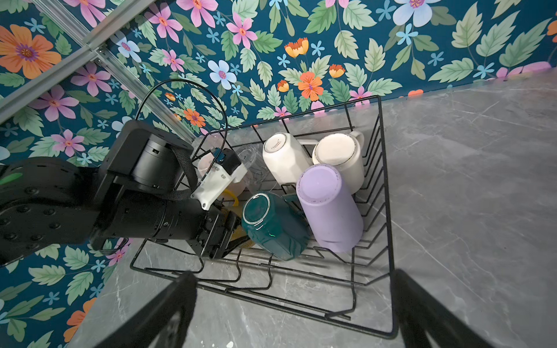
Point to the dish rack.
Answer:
(385,211)

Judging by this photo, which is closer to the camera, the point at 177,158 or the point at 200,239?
the point at 177,158

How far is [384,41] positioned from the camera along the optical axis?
406mm

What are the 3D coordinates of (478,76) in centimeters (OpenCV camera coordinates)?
(40.4, -18.4, 41.1)

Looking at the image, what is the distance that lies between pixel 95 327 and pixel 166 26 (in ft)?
2.39

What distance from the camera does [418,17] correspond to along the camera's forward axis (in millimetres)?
362

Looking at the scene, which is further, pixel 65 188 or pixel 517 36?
pixel 517 36

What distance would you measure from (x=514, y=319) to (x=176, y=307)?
35.4 centimetres

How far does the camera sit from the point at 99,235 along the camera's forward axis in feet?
0.64

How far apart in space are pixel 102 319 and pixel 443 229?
779 mm

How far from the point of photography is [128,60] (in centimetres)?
62.4

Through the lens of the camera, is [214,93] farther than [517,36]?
Yes

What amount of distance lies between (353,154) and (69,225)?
0.34 metres

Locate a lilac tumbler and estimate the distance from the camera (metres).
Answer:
[328,208], 0.238 metres

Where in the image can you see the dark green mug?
(271,228)

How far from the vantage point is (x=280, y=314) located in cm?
32.7

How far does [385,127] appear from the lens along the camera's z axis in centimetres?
45.0

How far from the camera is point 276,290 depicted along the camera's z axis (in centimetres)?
35.1

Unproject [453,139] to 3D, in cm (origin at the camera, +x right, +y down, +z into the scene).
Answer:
(31.3, -5.2, 36.9)

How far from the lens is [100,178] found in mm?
193
